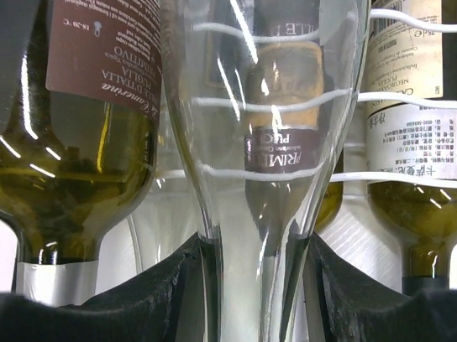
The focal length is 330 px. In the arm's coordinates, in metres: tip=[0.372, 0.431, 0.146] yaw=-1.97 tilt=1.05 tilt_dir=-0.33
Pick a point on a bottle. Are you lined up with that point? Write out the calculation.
Bottle: at (412, 139)
Spot straight below the gripper: (257, 237)
Offset right in the image ≈ 0.083 m
Offset up in the image ≈ 0.057 m
Image right, in the arm's axes = (cos(yaw), sin(yaw)) = (cos(-1.97), sin(-1.97)) = (-0.389, -0.921)
Image up, in the arm's axes = (-sin(yaw), cos(yaw)) = (0.921, -0.389)
Move = offset right · image right + offset up · image up = 0.083 · (-0.389, -0.921) + 0.057 · (0.921, -0.389) = (0.020, -0.099) m
Goal = tip + move = (0.372, 0.431) + (0.020, -0.099) = (0.392, 0.332) m
Length of the move = √(0.020² + (-0.099)²) = 0.101 m
Lined up (within 0.02 m)? 0.101 ≥ 0.02, so no
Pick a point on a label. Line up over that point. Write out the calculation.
Label: at (105, 38)
Spot straight below the gripper: (257, 237)
Offset right in the image ≈ -0.050 m
Offset up in the image ≈ 0.072 m
Image right, in the arm's axes = (cos(yaw), sin(yaw)) = (cos(-1.97), sin(-1.97)) = (-0.389, -0.921)
Image up, in the arm's axes = (-sin(yaw), cos(yaw)) = (0.921, -0.389)
Move = offset right · image right + offset up · image up = -0.050 · (-0.389, -0.921) + 0.072 · (0.921, -0.389) = (0.086, 0.018) m
Goal = tip + move = (0.372, 0.431) + (0.086, 0.018) = (0.458, 0.449) m
Length of the move = √(0.086² + 0.018²) = 0.088 m
Already lined up (within 0.02 m)? 0.088 ≥ 0.02, so no
